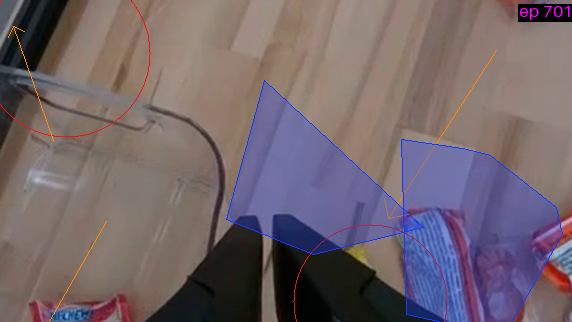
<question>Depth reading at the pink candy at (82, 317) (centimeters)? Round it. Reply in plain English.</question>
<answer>About 27 cm.</answer>
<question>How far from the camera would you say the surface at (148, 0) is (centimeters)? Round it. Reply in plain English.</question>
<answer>It's 33 cm away.</answer>
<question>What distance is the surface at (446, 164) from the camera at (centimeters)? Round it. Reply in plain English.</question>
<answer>About 29 cm.</answer>
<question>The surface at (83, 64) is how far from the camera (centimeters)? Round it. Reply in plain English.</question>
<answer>It's roughly 32 cm from the lens.</answer>
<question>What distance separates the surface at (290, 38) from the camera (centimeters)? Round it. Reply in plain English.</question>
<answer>It's roughly 32 cm from the lens.</answer>
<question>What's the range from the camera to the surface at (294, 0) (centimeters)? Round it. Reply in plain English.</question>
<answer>Looks like 32 cm.</answer>
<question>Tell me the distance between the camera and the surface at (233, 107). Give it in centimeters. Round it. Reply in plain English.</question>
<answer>Its depth is about 31 cm.</answer>
